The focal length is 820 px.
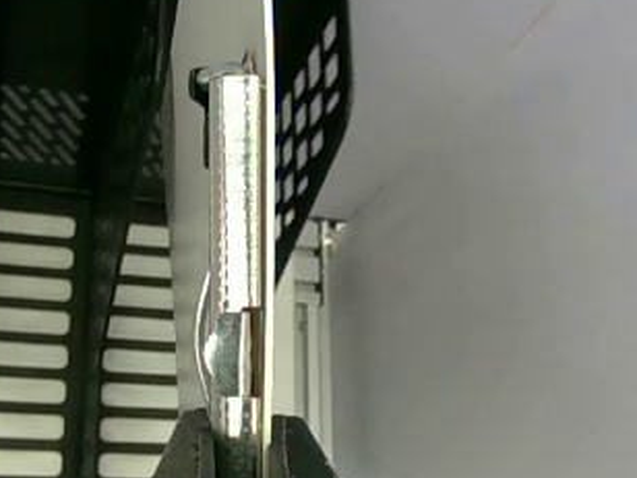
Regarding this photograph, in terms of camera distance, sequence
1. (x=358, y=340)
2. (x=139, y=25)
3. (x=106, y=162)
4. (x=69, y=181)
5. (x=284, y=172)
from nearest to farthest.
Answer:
(x=139, y=25) → (x=284, y=172) → (x=106, y=162) → (x=69, y=181) → (x=358, y=340)

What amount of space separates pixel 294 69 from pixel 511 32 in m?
0.12

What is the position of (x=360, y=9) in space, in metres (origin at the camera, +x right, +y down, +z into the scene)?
(0.021, -0.118, 0.436)

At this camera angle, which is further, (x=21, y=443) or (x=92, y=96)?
(x=21, y=443)

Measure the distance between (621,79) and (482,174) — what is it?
11.2 centimetres

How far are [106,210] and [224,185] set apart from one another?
39.2cm

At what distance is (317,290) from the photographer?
65.0 cm

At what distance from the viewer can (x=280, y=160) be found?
441mm

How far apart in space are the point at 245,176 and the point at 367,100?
403 millimetres

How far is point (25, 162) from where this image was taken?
0.52 metres

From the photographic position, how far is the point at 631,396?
0.35m

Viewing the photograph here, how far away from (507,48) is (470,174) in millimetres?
74

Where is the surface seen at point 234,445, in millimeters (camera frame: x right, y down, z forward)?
(-13, 31, 119)

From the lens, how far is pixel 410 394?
1.716 feet

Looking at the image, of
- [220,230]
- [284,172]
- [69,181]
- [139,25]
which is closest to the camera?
[220,230]

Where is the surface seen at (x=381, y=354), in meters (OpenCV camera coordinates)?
(0.043, 0.081, 0.569)

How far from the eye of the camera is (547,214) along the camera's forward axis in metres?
0.42

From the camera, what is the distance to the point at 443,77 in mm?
495

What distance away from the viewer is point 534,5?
1.452ft

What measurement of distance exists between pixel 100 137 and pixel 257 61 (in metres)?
0.39

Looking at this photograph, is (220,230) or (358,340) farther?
(358,340)

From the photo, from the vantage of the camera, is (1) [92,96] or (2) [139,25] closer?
(2) [139,25]

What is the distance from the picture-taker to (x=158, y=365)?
0.54m
